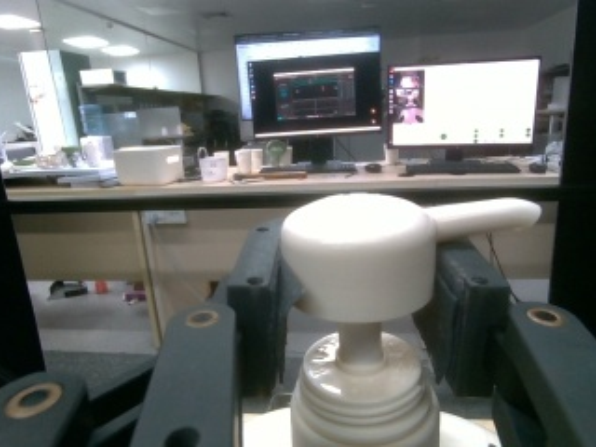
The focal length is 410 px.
### Quick one: depth of the spot at pixel column 161, row 265? Reply in plain English.
The estimated depth of the spot at pixel column 161, row 265 from the camera is 1.76 metres.

### how far between the spot at pixel column 161, row 265 and the spot at pixel column 41, row 116
Reply in plain English.
A straight line from the spot at pixel column 161, row 265 to the spot at pixel column 41, row 116 would be 4.31 metres long.

### Checking: how far is the spot at pixel column 43, row 235 from the spot at pixel column 19, row 84? Reply in plain English.
The distance separating the spot at pixel column 43, row 235 and the spot at pixel column 19, row 84 is roughly 4.05 metres.

### So which is further, the spot at pixel column 27, row 373 or the spot at pixel column 468, row 49? Reply in plain English.
Given the spot at pixel column 27, row 373 and the spot at pixel column 468, row 49, the farther one from the lens is the spot at pixel column 468, row 49.

### depth of the spot at pixel column 19, row 84
Reply in plain English.
In this image, the depth of the spot at pixel column 19, row 84 is roughly 4.85 metres.

